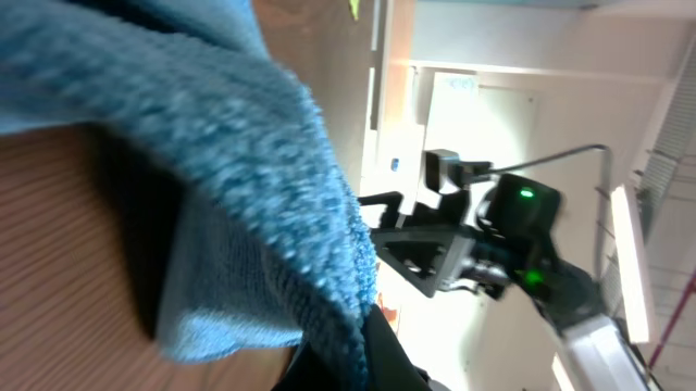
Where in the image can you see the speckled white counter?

I can't tell, because I don't see any speckled white counter.

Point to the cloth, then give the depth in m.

(227, 186), 0.09 meters

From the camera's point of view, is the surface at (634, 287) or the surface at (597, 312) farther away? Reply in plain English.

The surface at (634, 287).

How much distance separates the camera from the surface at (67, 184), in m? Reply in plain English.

Estimated at 0.13 meters.

